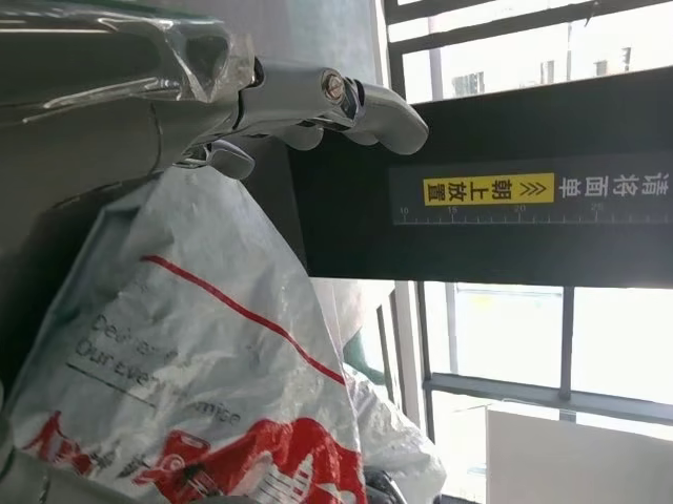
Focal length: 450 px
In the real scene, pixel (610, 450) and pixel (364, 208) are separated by 328.8 cm, point to point.
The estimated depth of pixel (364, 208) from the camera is 39.6 cm.
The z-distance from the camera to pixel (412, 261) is 39.6 cm.
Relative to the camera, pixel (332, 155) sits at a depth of 39.0 cm.
